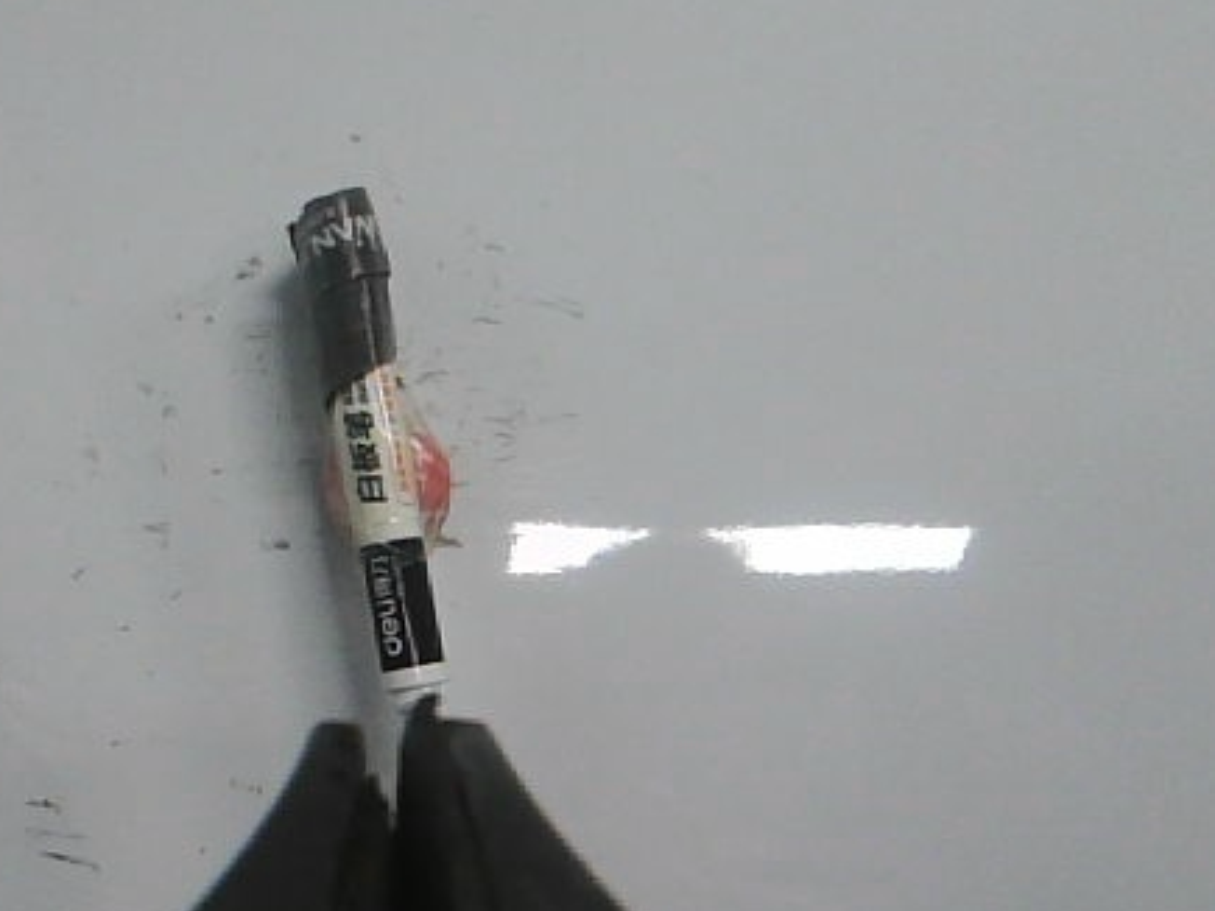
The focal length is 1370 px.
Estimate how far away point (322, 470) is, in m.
0.317
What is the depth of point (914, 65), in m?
0.333
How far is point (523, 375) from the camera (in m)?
0.326
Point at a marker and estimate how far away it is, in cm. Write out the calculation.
Pixel: (339, 250)
Endpoints: (325, 198), (441, 684)
Apparent size = sqrt((441 - 325)**2 + (684 - 198)**2) = 500 px
Physical size ~ 11.0 cm
Distance = focal length * physical size / apparent size = 1370 * 11.0 / 500 = 30.1 cm
